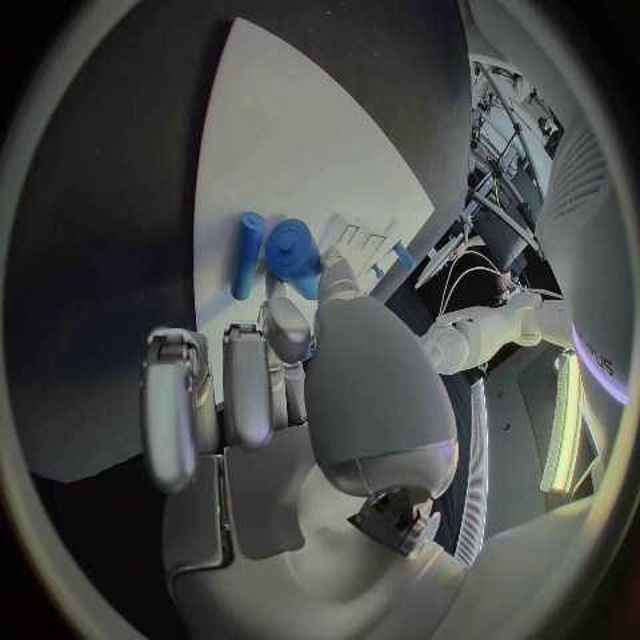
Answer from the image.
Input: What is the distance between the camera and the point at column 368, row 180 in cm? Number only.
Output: 13.4
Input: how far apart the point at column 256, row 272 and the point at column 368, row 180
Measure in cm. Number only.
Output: 11.5
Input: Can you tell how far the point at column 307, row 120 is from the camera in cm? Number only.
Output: 7.4
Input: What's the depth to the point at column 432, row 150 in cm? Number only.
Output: 14.8
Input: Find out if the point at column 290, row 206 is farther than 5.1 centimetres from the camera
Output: Yes.
